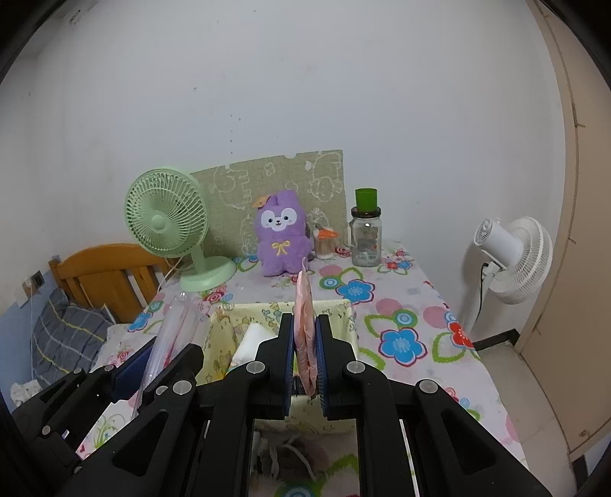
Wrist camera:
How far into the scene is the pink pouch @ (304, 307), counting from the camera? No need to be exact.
~111 mm
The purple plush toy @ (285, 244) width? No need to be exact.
~120 mm
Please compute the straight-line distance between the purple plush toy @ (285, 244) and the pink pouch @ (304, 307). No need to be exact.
~458 mm
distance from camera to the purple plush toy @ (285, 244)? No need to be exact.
~562 mm
